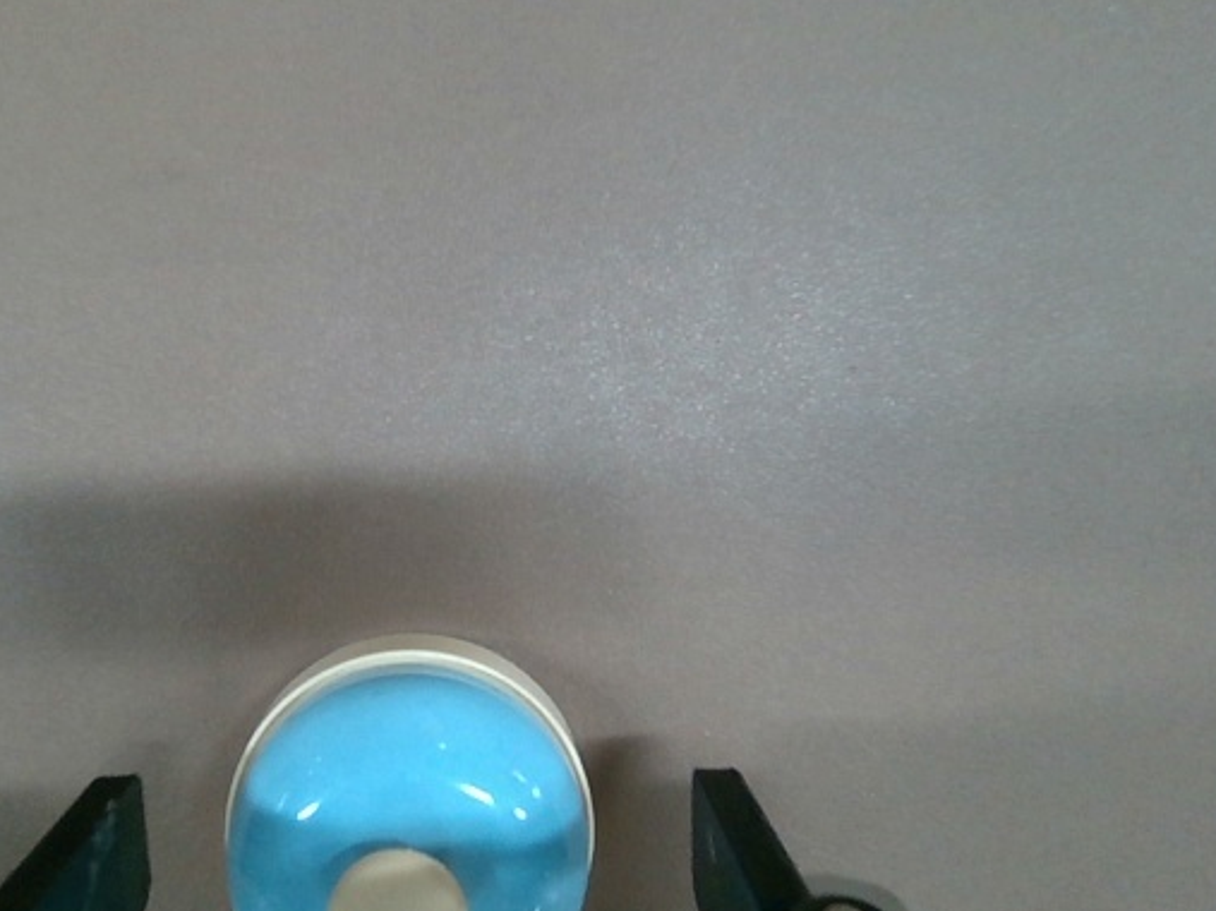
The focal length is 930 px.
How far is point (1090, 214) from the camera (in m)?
0.170
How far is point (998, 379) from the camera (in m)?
0.170
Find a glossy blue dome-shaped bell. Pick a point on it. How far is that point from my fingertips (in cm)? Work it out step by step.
Where the fingertips would meet: at (419, 789), depth ≈ 16.4 cm
Glossy blue dome-shaped bell: at (408, 825), depth ≈ 13.5 cm
Forward = object depth − fingertip depth = 13.5 − 16.4 = -2.9 cm
Right of the fingertips ≈ 0.0 cm
Down from the fingertips ≈ -0.5 cm
Total distance = √(forward² + right² + down²) = √((-2.9)² + 0.0² + (-0.5)²) = 2.9 cm
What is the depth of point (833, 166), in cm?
17.0
